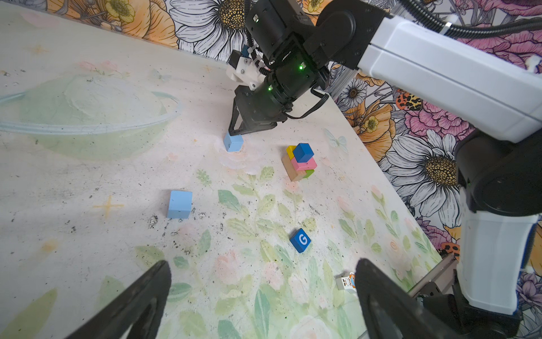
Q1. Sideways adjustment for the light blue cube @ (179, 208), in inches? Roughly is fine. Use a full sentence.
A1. Measured sideways from the fingers, the position of the light blue cube @ (179, 208) is 5 inches to the left.

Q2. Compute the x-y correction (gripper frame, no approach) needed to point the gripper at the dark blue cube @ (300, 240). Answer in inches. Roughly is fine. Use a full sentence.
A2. To line the gripper up with the dark blue cube @ (300, 240) in its own frame, it should move 3 inches to the right and 8 inches down.

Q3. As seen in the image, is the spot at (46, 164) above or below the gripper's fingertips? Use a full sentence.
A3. The spot at (46, 164) appears above the gripper's fingertips in the image.

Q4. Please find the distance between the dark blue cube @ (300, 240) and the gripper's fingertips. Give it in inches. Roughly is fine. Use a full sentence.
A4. The separation between the fingertips and the dark blue cube @ (300, 240) measures 11 inches.

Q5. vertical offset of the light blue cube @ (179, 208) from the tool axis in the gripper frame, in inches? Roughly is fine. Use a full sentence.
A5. The up/down move of the end effector in its own frame that lines it up with the light blue cube @ (179, 208) is 4 inches down.

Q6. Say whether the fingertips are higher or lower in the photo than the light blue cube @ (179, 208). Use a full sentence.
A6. In the photo, the fingertips appear lower than the light blue cube @ (179, 208).

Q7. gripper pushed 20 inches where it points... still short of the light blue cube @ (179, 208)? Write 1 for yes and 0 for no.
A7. 0

